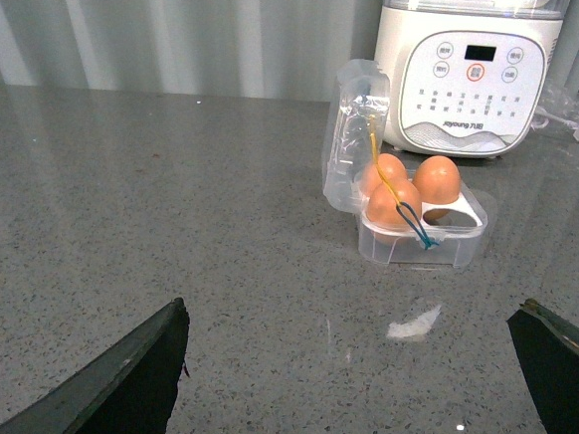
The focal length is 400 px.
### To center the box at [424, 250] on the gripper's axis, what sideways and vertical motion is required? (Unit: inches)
right: 3.1; down: 3.9

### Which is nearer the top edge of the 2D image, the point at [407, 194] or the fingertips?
the point at [407, 194]

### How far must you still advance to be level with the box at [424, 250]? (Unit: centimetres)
18.3

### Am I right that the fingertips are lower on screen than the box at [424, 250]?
yes

